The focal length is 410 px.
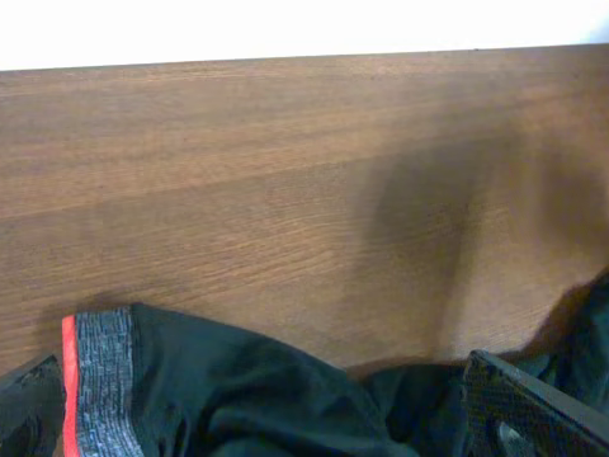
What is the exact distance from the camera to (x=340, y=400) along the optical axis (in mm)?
286

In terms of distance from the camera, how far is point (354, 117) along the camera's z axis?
18.30 inches

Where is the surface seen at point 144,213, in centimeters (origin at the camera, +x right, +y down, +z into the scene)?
(-13.3, -1.2, 33.1)

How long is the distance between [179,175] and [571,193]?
478 millimetres

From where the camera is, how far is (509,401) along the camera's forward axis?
0.268 feet

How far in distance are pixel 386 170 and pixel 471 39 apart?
281 mm

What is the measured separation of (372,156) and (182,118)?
0.659 feet

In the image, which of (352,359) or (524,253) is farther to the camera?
(524,253)

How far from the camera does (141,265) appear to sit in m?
0.313

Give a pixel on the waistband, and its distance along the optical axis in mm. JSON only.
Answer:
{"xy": [99, 394], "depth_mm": 241}

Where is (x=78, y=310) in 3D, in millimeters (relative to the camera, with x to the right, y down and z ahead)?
(-164, 59, 283)

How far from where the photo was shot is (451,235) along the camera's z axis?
439 mm

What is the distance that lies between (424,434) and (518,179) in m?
0.344

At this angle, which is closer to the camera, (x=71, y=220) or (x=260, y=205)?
(x=71, y=220)

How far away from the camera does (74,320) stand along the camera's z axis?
10.16 inches

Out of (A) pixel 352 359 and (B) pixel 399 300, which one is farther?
(B) pixel 399 300

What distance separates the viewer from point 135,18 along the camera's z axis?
0.353 metres

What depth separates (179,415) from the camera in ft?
0.859
